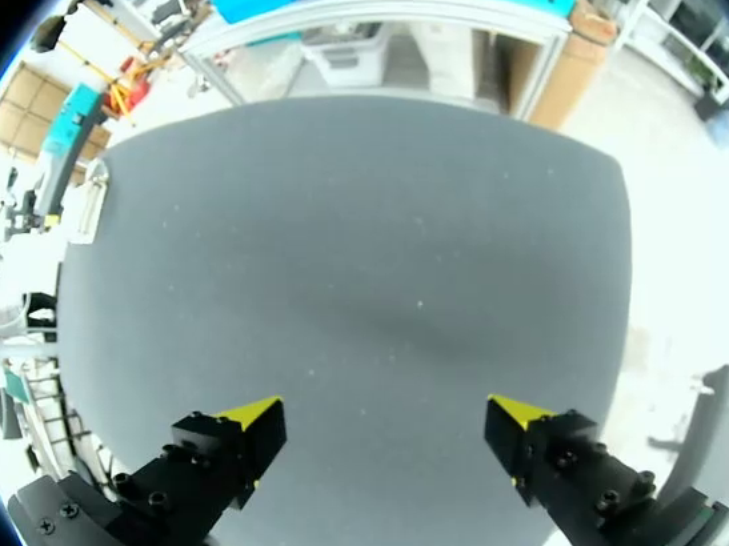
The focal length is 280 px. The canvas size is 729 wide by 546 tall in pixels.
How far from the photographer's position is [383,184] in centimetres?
28.5

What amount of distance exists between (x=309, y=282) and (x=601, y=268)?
0.315m

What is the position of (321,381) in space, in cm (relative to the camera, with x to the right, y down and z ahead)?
(-4.4, 10.8, 26.6)

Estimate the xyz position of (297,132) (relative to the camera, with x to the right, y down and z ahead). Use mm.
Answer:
(-86, -178, 319)

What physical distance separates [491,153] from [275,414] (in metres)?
0.307

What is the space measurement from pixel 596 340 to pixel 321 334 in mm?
290

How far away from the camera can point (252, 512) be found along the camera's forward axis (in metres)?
0.256

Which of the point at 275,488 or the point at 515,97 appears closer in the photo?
the point at 275,488

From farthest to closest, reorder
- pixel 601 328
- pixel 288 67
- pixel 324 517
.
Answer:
pixel 288 67 > pixel 324 517 > pixel 601 328

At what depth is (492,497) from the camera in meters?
0.209

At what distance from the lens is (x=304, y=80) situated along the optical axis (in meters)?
1.149

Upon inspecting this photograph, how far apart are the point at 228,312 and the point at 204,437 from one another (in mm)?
259

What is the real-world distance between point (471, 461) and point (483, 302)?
0.537 feet

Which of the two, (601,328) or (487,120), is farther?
(487,120)

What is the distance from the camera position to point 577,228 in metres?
0.238

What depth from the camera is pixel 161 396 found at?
307 millimetres

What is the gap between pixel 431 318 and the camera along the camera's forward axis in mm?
255

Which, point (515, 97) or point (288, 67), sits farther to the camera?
point (288, 67)

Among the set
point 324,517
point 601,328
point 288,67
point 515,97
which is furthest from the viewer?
point 288,67

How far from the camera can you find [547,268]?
0.786 ft

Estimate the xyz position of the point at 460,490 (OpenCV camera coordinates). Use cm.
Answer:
(9.7, 22.7, 21.9)

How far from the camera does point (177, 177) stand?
0.357m

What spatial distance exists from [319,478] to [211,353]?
7.59 inches
